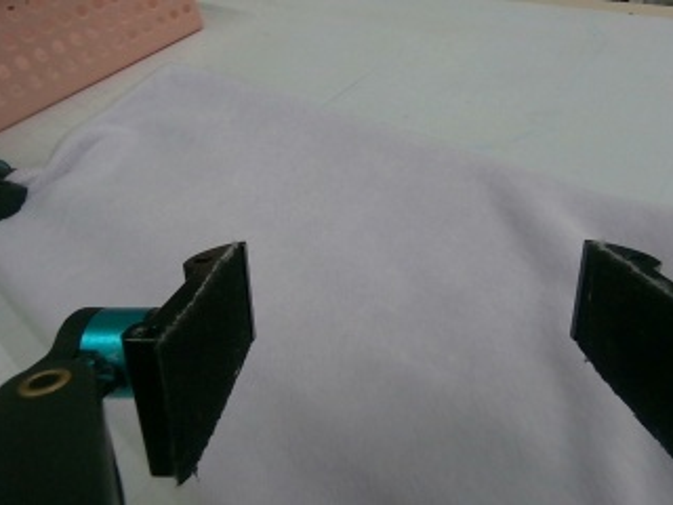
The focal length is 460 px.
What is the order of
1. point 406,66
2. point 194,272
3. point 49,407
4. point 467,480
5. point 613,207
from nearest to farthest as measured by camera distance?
1. point 49,407
2. point 194,272
3. point 467,480
4. point 613,207
5. point 406,66

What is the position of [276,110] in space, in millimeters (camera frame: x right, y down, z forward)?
(-41, -99, 320)

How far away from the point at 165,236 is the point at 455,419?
17.4cm

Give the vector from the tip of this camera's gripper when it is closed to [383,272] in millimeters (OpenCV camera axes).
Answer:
(5, 2, 90)

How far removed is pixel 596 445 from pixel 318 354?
9.9cm

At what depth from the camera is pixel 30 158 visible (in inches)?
13.26

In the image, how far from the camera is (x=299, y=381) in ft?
0.566

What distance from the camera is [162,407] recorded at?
6.8cm

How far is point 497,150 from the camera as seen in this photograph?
0.245m

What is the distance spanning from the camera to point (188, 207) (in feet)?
0.857

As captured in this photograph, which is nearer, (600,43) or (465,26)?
(600,43)

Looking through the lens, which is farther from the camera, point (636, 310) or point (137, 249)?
point (137, 249)

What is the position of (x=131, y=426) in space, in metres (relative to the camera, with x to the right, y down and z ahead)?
(-0.076, 0.064, 0.174)

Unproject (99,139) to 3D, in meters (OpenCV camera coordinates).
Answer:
(-0.166, -0.080, 0.333)

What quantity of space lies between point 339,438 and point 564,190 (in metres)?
0.155

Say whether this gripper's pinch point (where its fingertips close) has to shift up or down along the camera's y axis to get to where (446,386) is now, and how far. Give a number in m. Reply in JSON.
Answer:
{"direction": "down", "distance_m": 0.041}

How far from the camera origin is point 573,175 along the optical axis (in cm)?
22.0

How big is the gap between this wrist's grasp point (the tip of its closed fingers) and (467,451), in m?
0.070

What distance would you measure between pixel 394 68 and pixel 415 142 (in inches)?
3.84

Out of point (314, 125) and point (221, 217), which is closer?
point (221, 217)

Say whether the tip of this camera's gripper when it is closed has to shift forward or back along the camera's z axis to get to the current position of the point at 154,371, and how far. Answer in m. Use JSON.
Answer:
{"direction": "back", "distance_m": 0.044}

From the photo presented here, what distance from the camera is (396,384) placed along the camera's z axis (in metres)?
0.164

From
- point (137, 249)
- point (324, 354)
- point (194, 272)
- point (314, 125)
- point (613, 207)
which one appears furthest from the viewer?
point (314, 125)

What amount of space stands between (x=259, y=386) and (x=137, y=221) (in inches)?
5.35

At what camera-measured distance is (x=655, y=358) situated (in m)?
0.074

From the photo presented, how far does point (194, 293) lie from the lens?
3.17 inches
